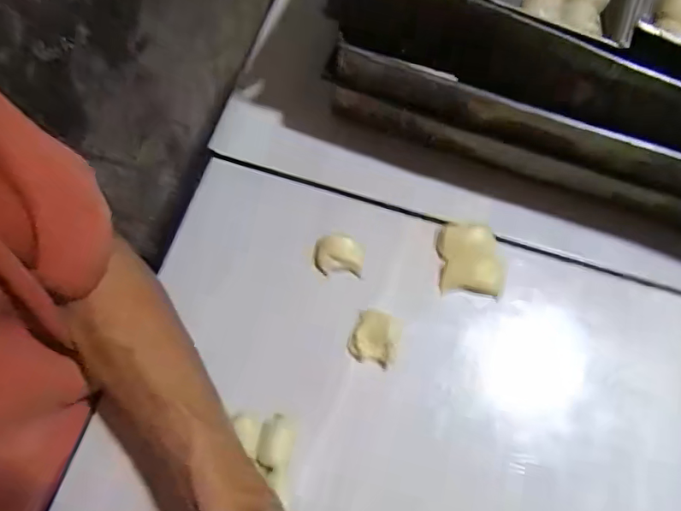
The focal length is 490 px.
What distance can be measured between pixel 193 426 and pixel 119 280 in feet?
0.363

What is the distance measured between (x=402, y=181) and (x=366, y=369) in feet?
0.601

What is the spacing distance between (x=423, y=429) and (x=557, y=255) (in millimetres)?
205

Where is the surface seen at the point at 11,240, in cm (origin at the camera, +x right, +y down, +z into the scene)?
(-18.2, -0.9, 27.3)

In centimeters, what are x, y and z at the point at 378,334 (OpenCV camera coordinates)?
(3.4, 6.9, 43.5)

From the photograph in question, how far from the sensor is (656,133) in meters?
0.365

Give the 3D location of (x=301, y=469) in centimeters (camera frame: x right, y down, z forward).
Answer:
(-3.4, 18.7, 43.0)

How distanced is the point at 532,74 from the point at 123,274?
0.328m

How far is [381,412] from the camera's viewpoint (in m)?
0.438

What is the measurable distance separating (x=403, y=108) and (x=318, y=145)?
0.325 feet

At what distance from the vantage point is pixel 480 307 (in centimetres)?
44.8

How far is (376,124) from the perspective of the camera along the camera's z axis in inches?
18.60

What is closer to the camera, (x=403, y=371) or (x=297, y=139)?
(x=403, y=371)

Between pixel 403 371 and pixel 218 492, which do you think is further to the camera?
pixel 403 371

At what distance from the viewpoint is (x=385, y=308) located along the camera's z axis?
44.2 centimetres

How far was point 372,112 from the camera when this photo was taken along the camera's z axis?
0.460 meters

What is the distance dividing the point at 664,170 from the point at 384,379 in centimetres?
28.6

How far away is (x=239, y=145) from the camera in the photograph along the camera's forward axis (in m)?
0.494

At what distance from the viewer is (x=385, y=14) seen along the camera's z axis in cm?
36.7

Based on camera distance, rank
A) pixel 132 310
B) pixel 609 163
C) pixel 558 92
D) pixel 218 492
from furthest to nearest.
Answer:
1. pixel 609 163
2. pixel 558 92
3. pixel 132 310
4. pixel 218 492

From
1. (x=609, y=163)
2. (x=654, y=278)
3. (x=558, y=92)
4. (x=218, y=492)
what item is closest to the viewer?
(x=218, y=492)

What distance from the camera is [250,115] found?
494mm

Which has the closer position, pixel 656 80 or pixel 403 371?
pixel 656 80
